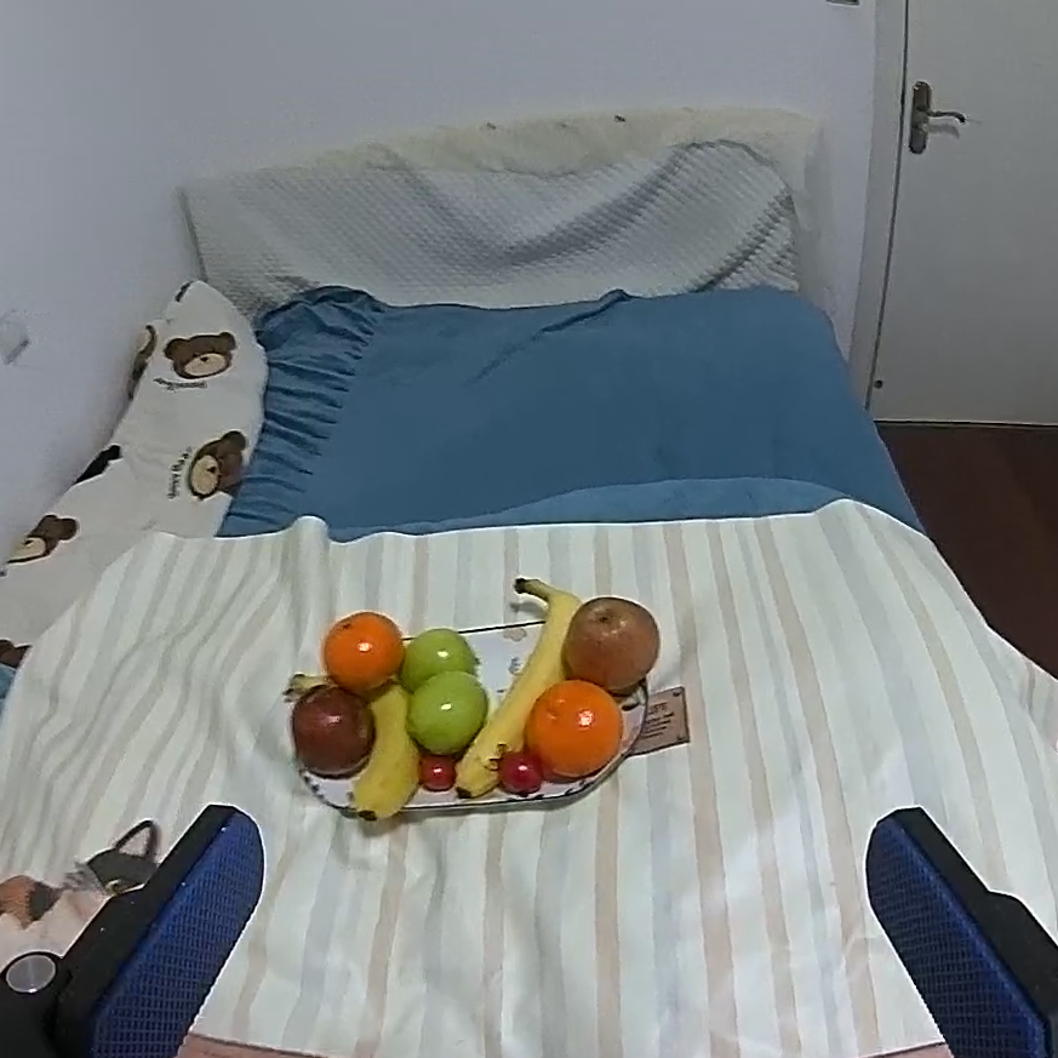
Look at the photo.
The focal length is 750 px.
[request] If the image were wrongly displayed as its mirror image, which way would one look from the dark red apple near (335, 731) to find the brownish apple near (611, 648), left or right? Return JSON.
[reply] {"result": "left"}
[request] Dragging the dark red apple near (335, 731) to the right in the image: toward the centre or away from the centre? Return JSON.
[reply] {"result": "toward the centre"}
